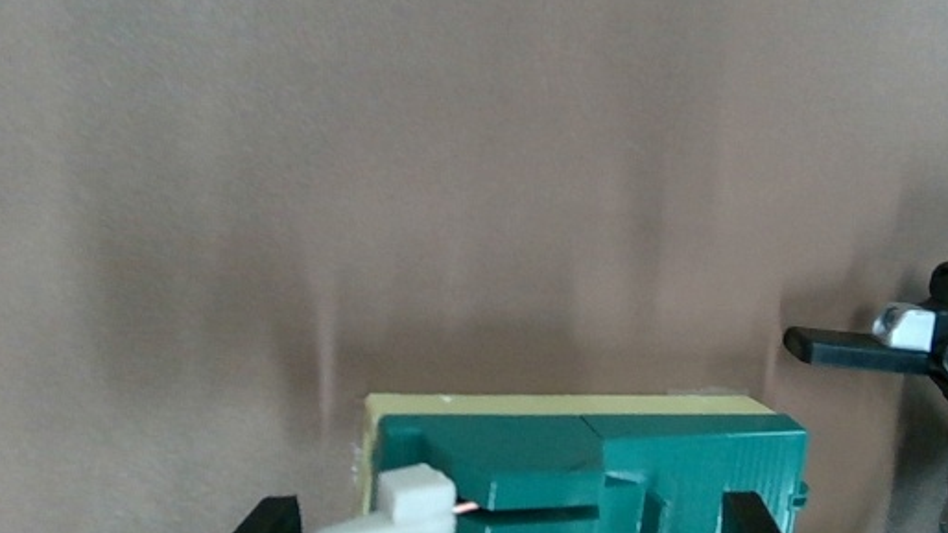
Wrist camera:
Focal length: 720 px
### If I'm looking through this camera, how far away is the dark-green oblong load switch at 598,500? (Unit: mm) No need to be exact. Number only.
156

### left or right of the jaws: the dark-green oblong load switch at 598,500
right

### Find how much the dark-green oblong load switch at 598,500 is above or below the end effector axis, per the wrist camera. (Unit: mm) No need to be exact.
up by 5

